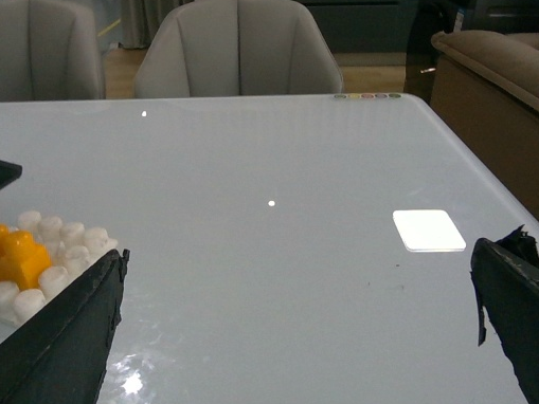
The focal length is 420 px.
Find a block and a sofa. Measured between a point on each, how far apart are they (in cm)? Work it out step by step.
Block: at (11, 254), depth ≈ 39.2 cm
Sofa: at (510, 79), depth ≈ 119.4 cm
Gap in the image plane ≈ 102.5 cm
Depth gap = 119.4 - 39.2 = 80.2 cm
Total distance = √(gap in the image plane² + depth gap²) = √(102.5² + 80.2²) = 130.1 cm
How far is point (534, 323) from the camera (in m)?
0.080
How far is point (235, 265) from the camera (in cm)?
46.2
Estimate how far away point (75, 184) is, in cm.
61.4
